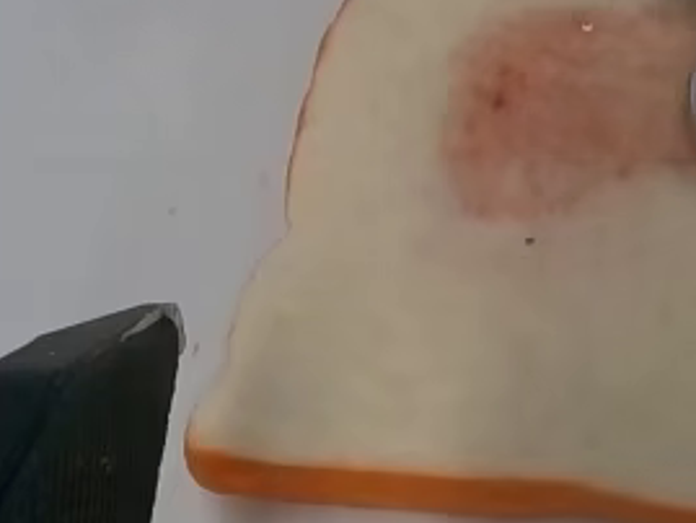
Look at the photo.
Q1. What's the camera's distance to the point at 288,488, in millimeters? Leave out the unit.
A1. 144

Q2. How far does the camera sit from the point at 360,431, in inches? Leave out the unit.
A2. 5.6

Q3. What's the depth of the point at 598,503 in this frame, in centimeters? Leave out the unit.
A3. 12.8

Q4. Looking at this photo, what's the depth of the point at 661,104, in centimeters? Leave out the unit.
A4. 15.6

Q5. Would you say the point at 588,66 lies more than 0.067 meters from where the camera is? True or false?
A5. true

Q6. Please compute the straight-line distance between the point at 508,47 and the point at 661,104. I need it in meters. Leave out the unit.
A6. 0.029

